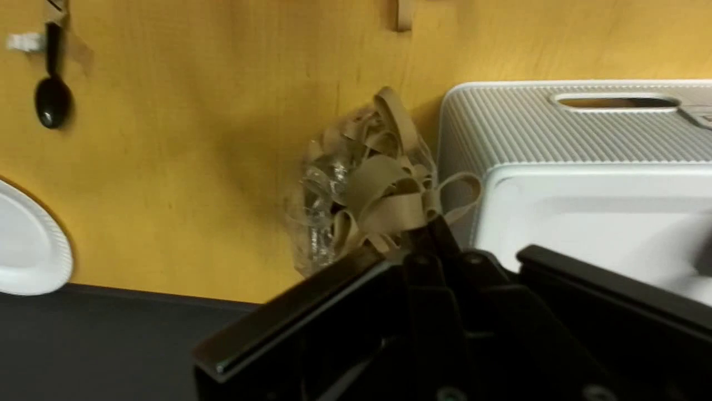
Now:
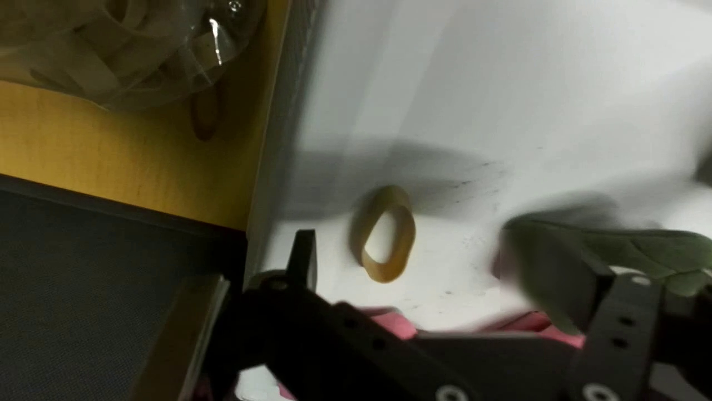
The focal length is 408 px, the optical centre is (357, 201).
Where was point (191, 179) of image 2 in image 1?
hidden
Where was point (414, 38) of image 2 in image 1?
[512, 253]
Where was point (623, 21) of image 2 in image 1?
[608, 230]
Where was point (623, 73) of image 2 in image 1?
[620, 246]
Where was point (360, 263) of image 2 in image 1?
hidden
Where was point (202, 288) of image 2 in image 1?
on the gripper
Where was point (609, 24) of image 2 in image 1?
[602, 232]
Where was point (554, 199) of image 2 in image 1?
hidden
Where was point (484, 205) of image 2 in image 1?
hidden
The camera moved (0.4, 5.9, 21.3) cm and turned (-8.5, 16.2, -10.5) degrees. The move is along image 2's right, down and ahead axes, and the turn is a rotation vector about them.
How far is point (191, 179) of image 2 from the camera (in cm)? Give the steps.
In image 1: hidden, so can't triangulate
Estimated depth ≈ 36.6 cm
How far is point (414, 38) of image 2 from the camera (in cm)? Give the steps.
In image 1: (512, 253)
Lens distortion: small
Corrected for the turn = (512, 253) rotated by (8.5, -16.2, 10.5) degrees = (384, 206)
Shift in y = 206 - 38 = 168 px
Pixels from centre = 206 - 201 = 5 px
Depth = (focal length · move down - pixels from centre · move ahead) / shift = (408 · 5.9 - 5 · 21.3) / 168 = (2407.2 - 106.5) / 168 = 2300.7 / 168 = 13.7 cm
